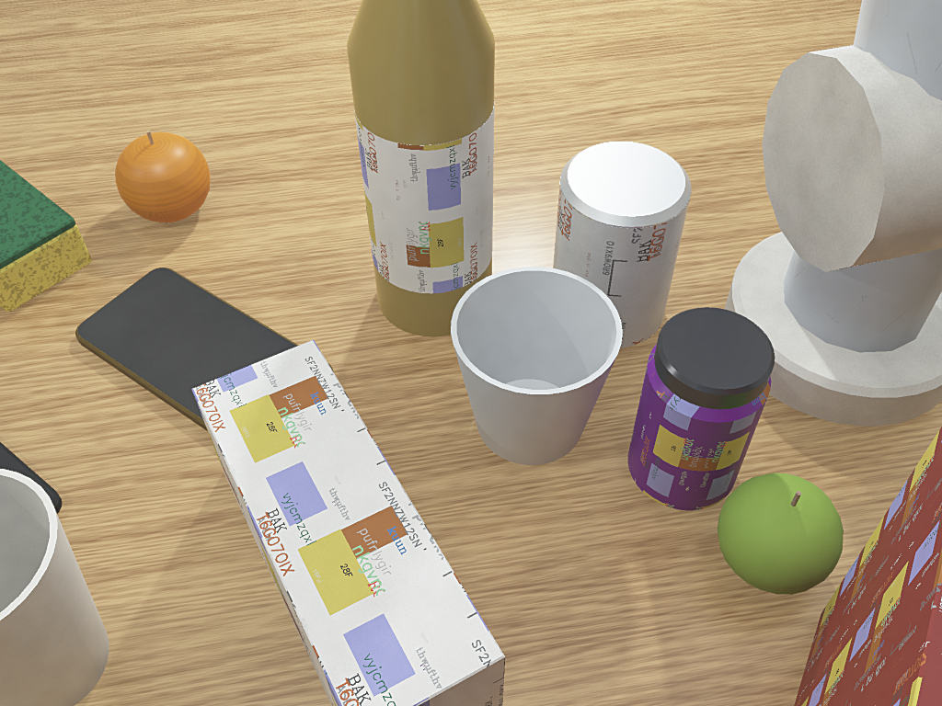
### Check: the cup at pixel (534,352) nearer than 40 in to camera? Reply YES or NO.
YES

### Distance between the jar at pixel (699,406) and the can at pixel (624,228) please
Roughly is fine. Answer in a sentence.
As the crow flies, the jar at pixel (699,406) to the can at pixel (624,228) is 5 in.

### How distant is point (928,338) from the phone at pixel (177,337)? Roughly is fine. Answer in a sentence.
As the crow flies, the phone at pixel (177,337) to point (928,338) is 18 in.

